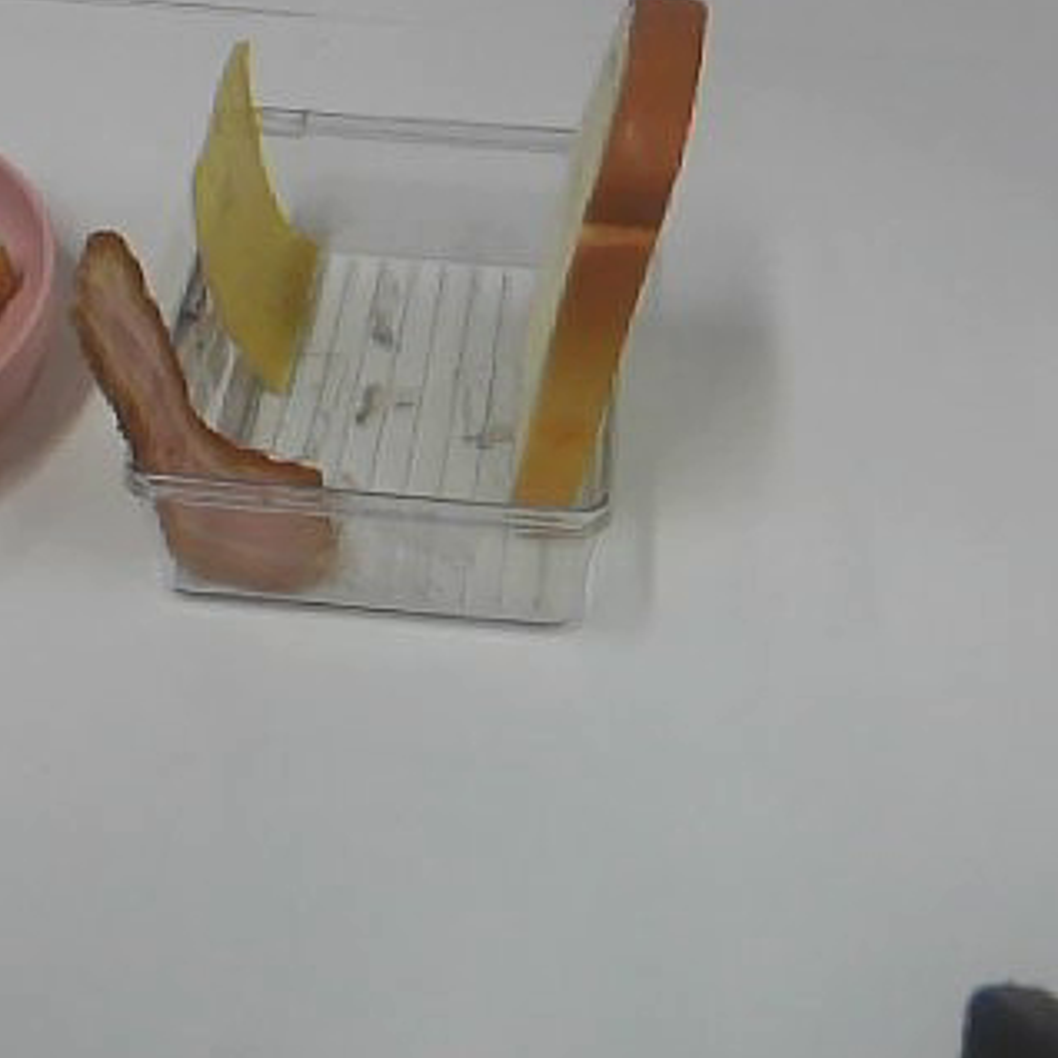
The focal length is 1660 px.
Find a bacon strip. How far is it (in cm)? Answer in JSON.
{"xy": [257, 543], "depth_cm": 46.0}
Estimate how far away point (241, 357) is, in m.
0.528
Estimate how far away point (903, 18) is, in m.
0.696
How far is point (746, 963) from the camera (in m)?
0.406
